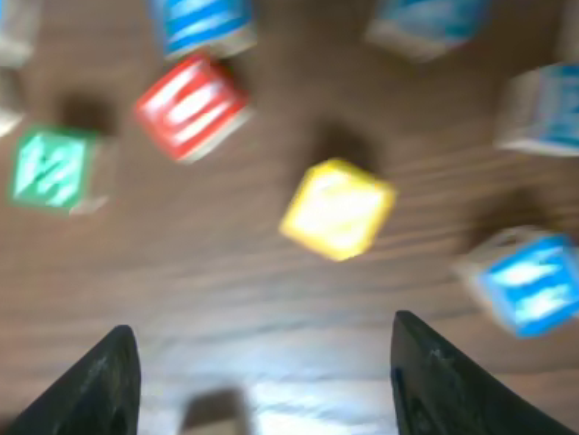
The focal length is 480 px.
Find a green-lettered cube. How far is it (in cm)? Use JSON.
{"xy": [62, 175], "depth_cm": 19.7}
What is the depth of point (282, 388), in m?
0.220
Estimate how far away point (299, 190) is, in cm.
21.7
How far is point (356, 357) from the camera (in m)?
0.216
